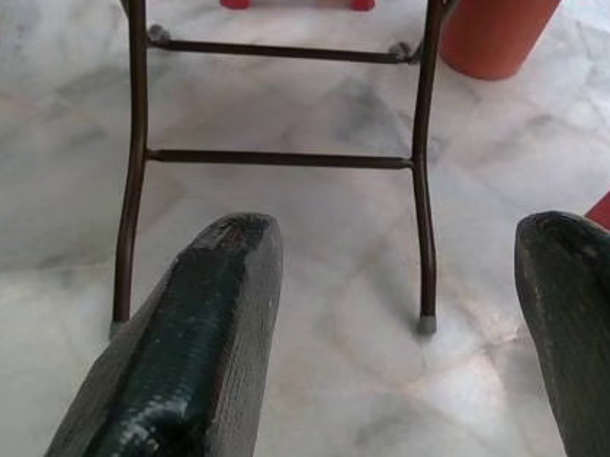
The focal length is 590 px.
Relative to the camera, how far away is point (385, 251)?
34.31 inches

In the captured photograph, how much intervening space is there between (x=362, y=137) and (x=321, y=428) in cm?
47.5

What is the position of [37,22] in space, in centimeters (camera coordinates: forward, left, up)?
(110.0, 48.9, 37.9)

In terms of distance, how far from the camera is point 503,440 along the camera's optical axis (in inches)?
28.71

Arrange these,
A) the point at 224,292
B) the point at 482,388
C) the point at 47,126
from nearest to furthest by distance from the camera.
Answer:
the point at 224,292
the point at 482,388
the point at 47,126

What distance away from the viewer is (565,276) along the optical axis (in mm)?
79

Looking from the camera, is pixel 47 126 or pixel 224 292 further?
pixel 47 126

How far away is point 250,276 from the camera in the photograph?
0.076 meters

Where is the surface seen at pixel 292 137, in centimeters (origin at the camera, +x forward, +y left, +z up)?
(96.9, 2.0, 15.0)

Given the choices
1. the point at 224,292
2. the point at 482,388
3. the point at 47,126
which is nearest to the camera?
the point at 224,292

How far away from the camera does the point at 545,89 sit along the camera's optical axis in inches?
43.67

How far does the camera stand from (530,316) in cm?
9.7

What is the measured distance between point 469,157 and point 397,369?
1.323 ft

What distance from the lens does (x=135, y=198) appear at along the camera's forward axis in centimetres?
76.1

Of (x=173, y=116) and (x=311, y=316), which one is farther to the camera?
(x=173, y=116)

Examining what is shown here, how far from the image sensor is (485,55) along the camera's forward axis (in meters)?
1.059

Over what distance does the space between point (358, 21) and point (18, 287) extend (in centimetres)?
78.8

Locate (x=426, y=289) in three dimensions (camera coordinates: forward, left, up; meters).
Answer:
(0.776, -0.160, -0.080)

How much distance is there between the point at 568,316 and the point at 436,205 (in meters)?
0.865

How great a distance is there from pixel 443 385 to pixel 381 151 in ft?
1.282

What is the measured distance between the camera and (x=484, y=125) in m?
1.034

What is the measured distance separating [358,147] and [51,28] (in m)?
0.607

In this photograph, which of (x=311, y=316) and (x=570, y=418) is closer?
(x=570, y=418)
